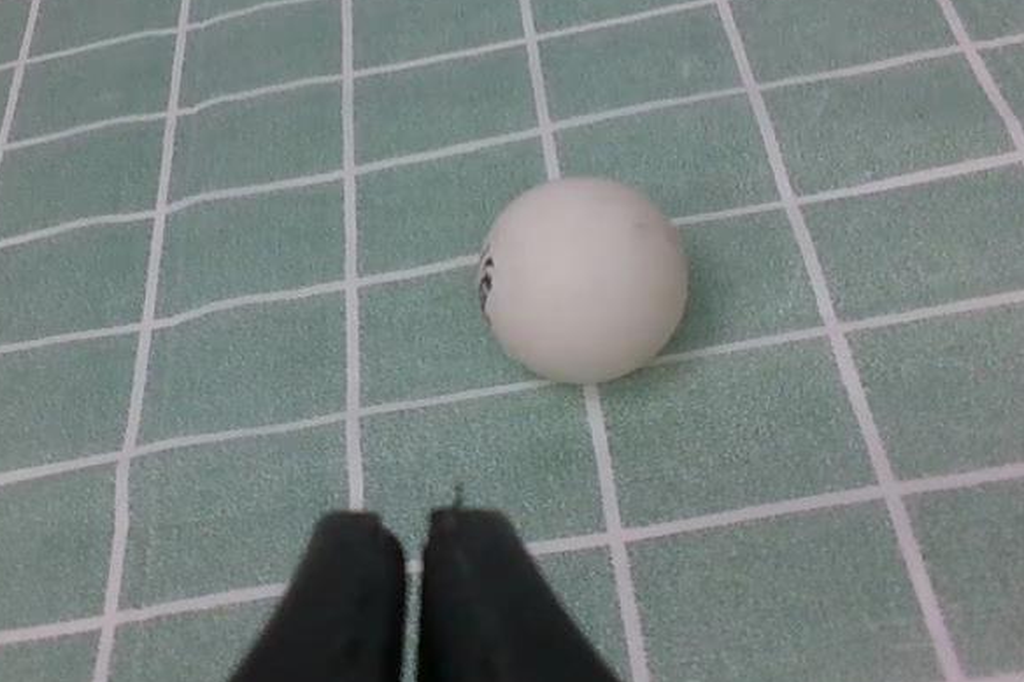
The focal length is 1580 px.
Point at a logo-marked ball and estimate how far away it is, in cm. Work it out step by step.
Position in the image: (581, 279)
Opposite edges: (477, 280), (688, 280)
Apparent span = 688 - 477 = 211 px
Physical span ~ 4.0 cm
Distance from the camera = focal length * physical span / apparent span = 1580 * 4.0 / 211 = 30.0 cm
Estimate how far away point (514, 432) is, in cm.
30.3
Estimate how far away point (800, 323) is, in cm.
30.6
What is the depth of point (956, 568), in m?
0.261
